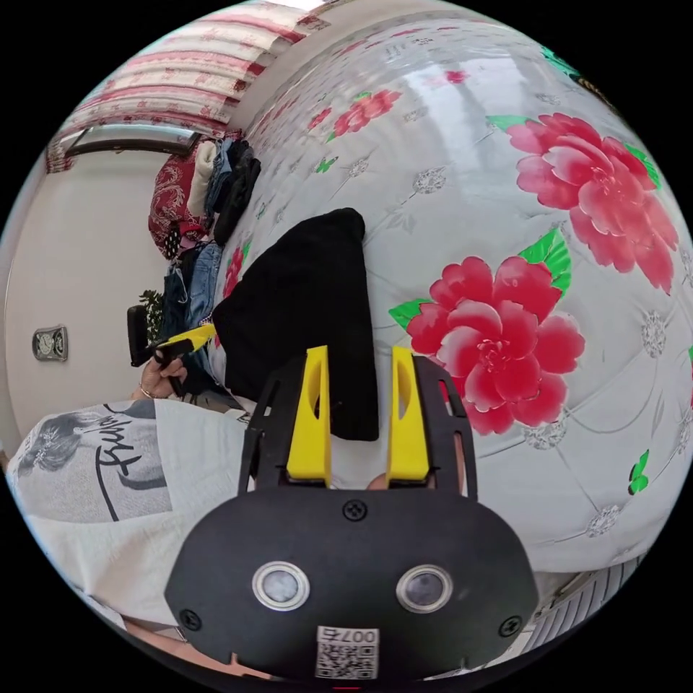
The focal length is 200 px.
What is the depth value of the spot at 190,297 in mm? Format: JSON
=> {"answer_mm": 704}
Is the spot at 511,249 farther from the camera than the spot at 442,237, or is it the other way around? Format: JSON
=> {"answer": "spot at 442,237"}
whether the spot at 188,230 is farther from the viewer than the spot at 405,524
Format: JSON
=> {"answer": true}
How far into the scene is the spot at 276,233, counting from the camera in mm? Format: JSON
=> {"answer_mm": 336}
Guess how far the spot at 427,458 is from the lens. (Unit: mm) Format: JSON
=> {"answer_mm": 62}
